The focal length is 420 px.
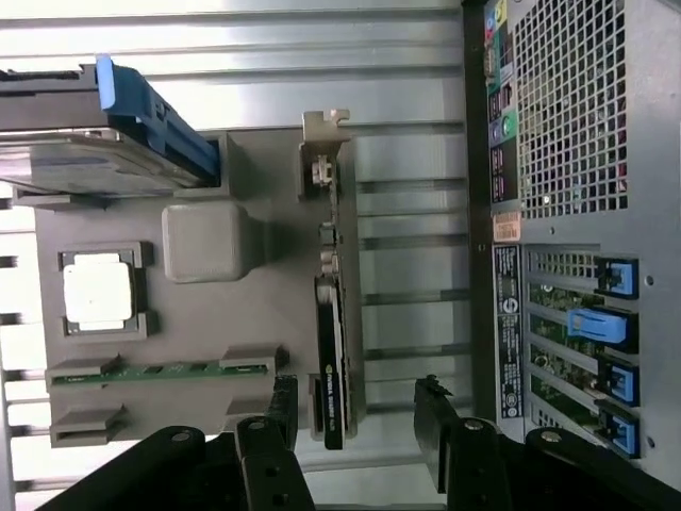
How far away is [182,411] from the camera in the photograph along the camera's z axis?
287 mm

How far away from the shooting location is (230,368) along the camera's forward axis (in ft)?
0.88

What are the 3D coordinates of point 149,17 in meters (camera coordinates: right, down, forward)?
(-0.130, -0.166, 0.284)

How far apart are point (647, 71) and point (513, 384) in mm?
208

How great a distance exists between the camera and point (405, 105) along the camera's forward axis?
29.3 cm

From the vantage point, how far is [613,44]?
159 millimetres

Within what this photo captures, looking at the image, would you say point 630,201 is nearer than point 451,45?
Yes

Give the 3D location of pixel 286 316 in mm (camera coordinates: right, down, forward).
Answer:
(-37, 39, 292)

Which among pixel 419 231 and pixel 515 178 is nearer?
pixel 515 178

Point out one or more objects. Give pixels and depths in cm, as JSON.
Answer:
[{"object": "grey holder", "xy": [267, 320], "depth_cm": 29.1}, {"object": "gpu", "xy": [331, 352], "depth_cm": 21.6}]

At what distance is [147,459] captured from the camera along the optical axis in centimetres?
8.6

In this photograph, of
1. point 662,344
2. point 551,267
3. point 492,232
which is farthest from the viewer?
point 492,232

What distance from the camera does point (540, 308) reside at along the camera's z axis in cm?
26.0

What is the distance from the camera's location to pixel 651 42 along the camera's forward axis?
14.1 cm

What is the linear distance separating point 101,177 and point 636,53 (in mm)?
231

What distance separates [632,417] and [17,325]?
1.183 ft

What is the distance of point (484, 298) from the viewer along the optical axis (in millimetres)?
284

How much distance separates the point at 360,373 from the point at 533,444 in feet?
0.68
